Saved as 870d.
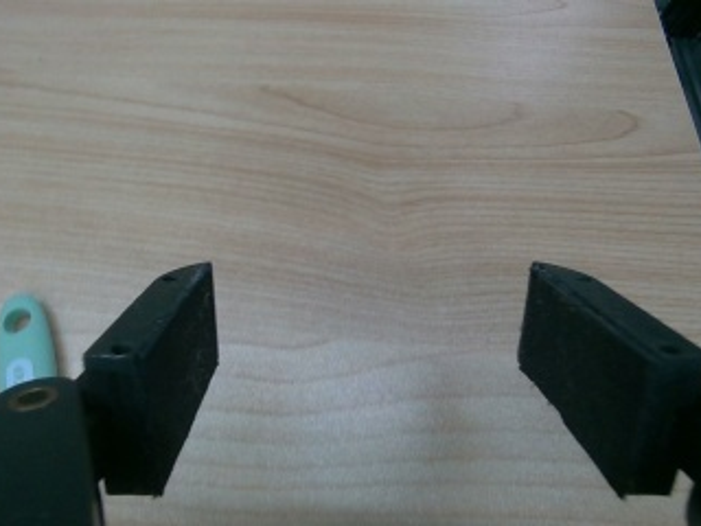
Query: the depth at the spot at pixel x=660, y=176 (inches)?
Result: Around 6.8 inches.
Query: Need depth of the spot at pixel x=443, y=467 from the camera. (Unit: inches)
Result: Around 5.0 inches.
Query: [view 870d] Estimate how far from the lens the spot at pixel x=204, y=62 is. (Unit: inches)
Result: Around 7.2 inches.
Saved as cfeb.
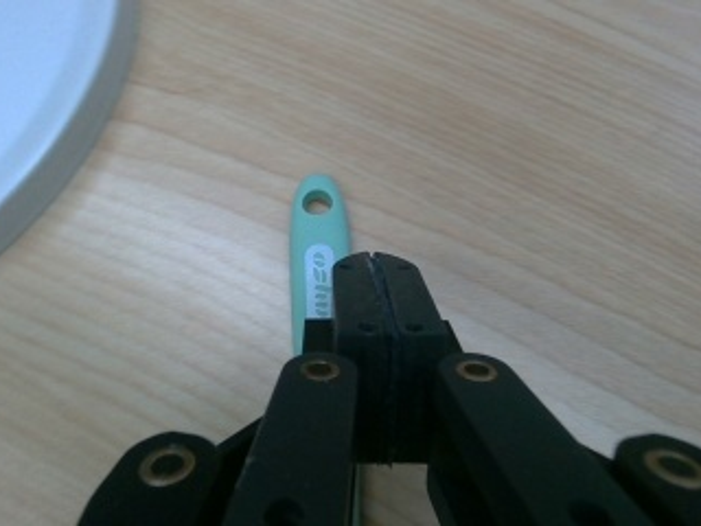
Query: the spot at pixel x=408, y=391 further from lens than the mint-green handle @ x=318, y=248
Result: No.
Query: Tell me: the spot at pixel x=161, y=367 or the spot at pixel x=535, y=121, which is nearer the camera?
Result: The spot at pixel x=161, y=367.
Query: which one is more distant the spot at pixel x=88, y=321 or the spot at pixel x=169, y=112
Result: The spot at pixel x=169, y=112.
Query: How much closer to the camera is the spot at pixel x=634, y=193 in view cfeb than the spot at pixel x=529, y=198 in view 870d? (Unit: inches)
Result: 1.4 inches.
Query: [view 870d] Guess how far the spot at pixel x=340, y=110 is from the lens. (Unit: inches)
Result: Around 7.0 inches.
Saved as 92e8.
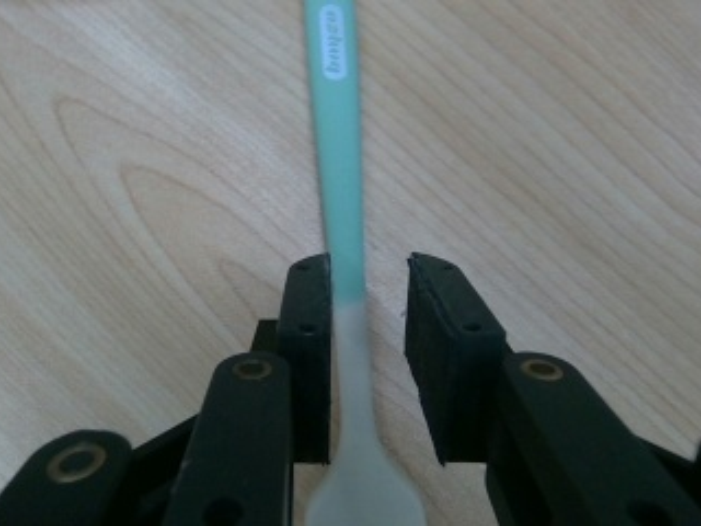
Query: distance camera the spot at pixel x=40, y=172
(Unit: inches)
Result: Around 5.1 inches.
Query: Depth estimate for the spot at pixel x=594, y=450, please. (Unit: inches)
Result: Around 2.2 inches.
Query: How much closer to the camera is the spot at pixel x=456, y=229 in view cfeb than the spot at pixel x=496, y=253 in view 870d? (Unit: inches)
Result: 1.2 inches.
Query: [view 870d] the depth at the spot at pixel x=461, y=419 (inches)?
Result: Around 5.2 inches.
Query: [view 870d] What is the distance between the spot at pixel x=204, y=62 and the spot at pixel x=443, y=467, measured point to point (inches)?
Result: Around 6.5 inches.
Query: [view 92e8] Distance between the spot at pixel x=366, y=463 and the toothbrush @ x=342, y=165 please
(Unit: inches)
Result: Around 3.3 inches.
